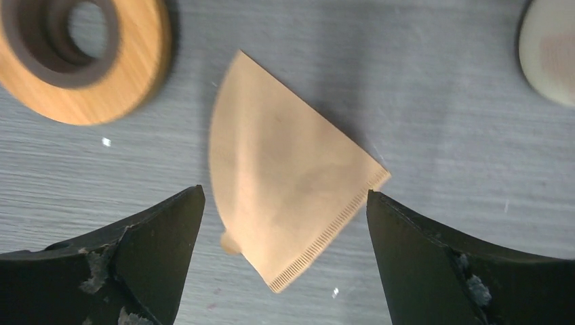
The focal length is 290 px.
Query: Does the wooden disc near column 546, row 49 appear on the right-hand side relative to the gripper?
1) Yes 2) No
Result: 1
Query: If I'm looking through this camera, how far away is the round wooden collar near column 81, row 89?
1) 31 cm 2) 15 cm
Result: 2
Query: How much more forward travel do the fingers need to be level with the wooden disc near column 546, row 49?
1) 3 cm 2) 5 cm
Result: 2
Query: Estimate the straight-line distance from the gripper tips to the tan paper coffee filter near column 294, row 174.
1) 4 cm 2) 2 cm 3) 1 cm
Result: 1
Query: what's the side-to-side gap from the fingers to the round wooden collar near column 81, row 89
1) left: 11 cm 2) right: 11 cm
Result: 1
